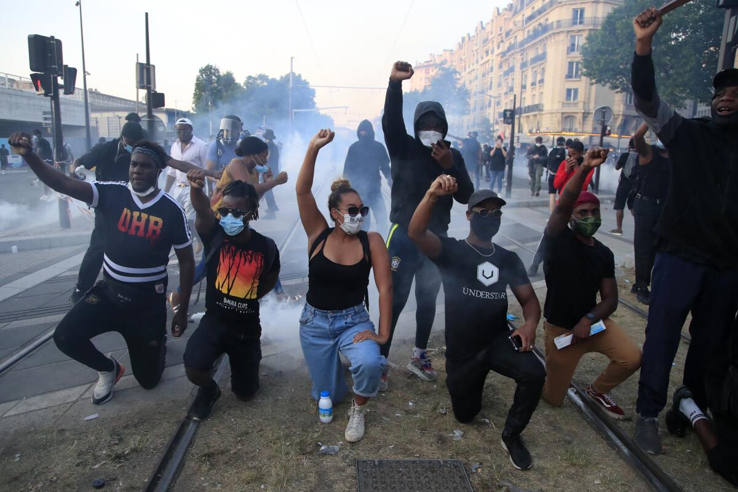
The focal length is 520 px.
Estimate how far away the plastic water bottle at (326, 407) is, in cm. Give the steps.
Edge pixels: (325, 391), (326, 423)
Physical span ≈ 20.8 cm
Span in the image = √((326 − 325)² + (423 − 391)²) = 32 px
Distance = focal length × physical span ÷ span in the image = 520 × 20.8 ÷ 32 = 338.0 cm
